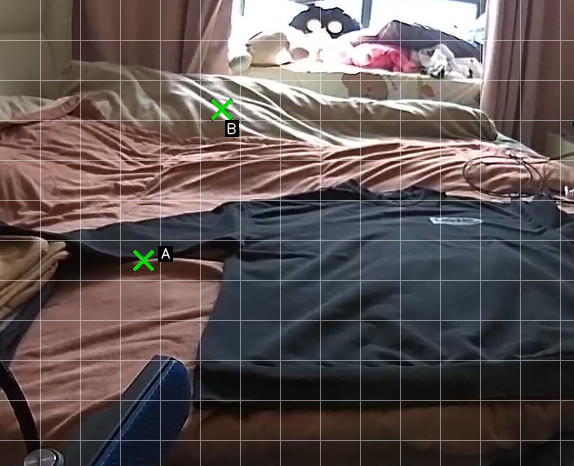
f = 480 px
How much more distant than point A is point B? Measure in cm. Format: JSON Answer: {"value_cm": 73.6}
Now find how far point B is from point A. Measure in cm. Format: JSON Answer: {"value_cm": 84.1}
